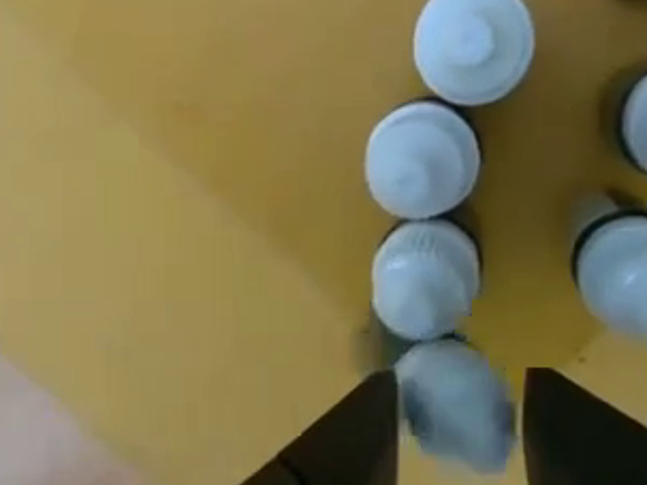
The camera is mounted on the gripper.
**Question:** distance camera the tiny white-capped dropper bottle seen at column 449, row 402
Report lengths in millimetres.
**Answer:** Maybe 107 millimeters.

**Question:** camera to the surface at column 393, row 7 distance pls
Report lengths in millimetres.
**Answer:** It's roughly 135 millimeters from the lens.

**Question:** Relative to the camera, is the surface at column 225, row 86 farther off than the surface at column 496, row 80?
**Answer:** Yes.

